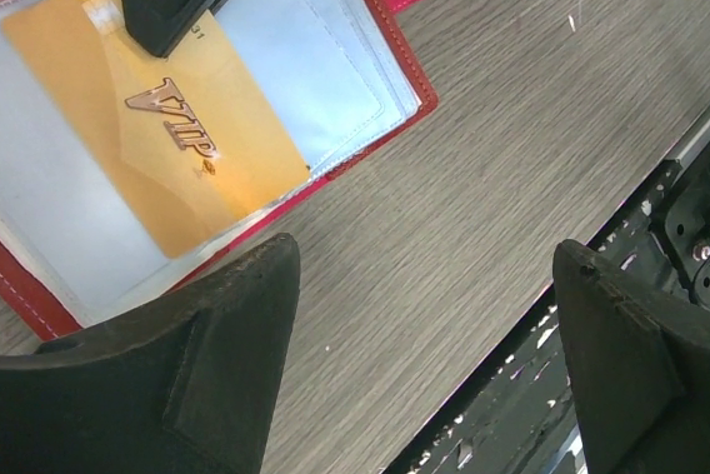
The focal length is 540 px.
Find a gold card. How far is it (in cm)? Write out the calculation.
Location: (178, 125)
Edges: (88, 146), (231, 47)
Size in the image = √((231 − 88)² + (146 − 47)²) = 174 px
True size ≈ 5.2 cm
Distance = focal length × true size ÷ size in the image = 540 × 5.2 ÷ 174 = 16.1 cm
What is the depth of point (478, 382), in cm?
24.5
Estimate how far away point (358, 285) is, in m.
0.215
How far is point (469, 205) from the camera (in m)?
0.242
